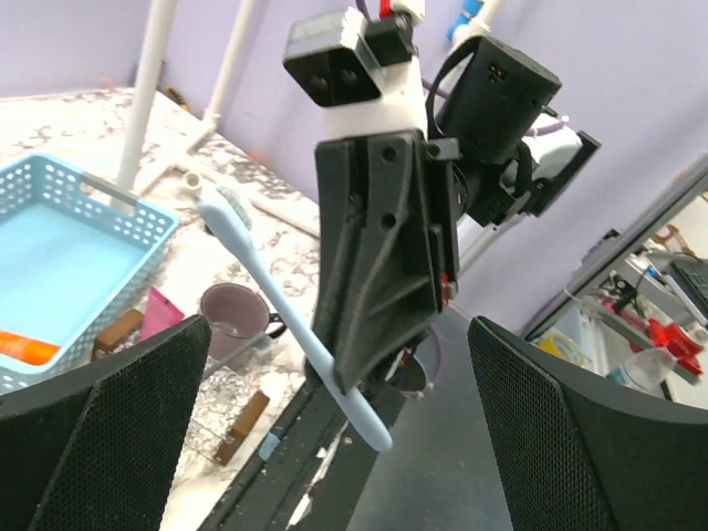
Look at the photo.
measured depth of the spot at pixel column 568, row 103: 73.7 cm.
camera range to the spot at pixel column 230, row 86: 98.4 cm.
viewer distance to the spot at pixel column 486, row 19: 70.1 cm.
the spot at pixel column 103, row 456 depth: 8.9 cm.
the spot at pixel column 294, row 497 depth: 50.9 cm.
